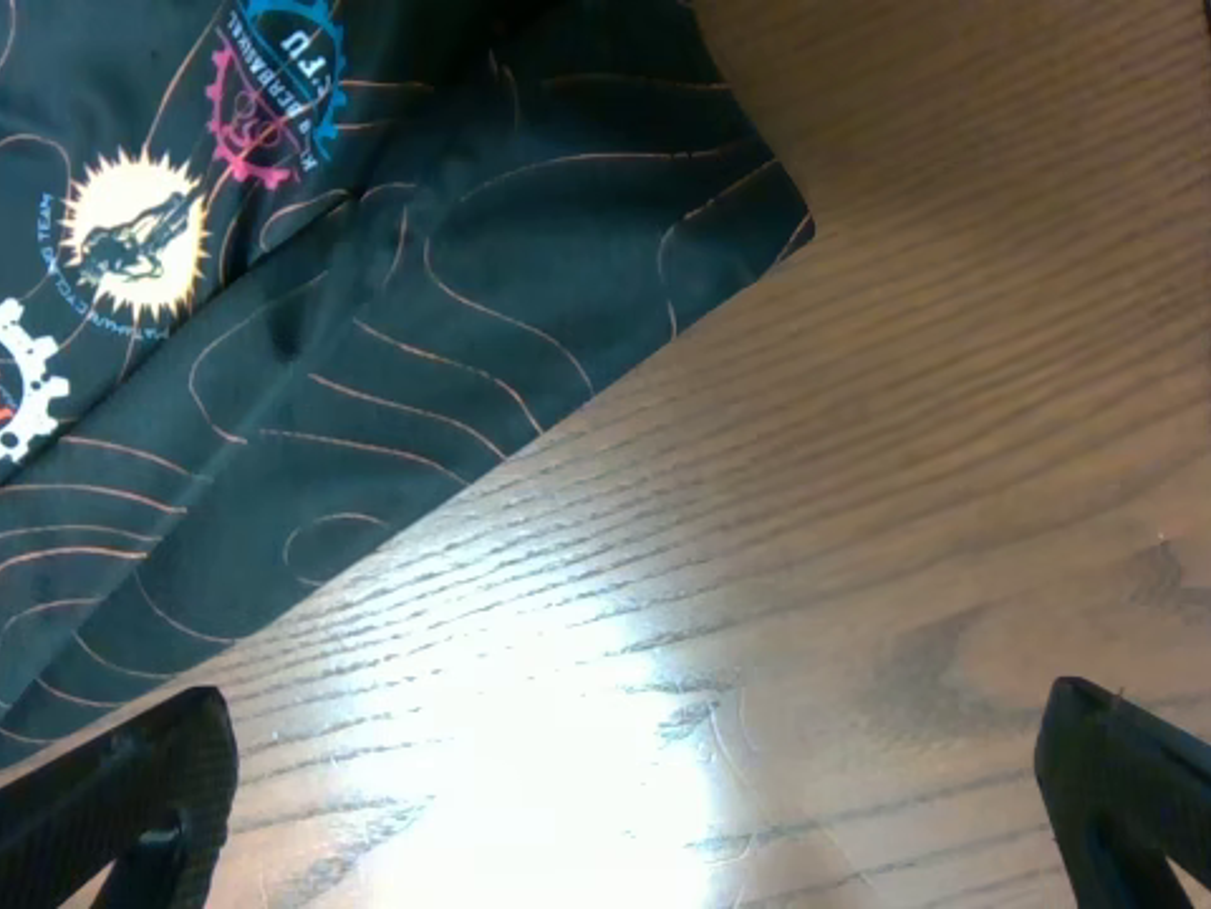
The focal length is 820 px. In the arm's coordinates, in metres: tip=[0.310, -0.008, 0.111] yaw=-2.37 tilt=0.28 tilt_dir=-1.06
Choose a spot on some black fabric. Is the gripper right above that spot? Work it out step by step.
Black fabric: pixel (346, 225)
Spot straight below the gripper: (596, 510)
Error right in the image: about -0.060 m
Error up in the image: about 0.072 m
Image right, in the arm's axes = (cos(yaw), sin(yaw)) = (cos(-2.37), sin(-2.37)) = (-0.717, -0.697)
Image up, in the arm's axes = (-sin(yaw), cos(yaw)) = (0.697, -0.717)
Move = error right * image right + error up * image up = -0.060 * (-0.717, -0.697) + 0.072 * (0.697, -0.717) = (0.093, -0.010) m
New position = tip + move = (0.310, -0.008) + (0.093, -0.010) = (0.403, -0.018) m
Length of the move = sqrt(0.093^2 + (-0.010)^2) = 0.094 m
Lined up (within 0.02 m)? 0.094 >= 0.02, so no
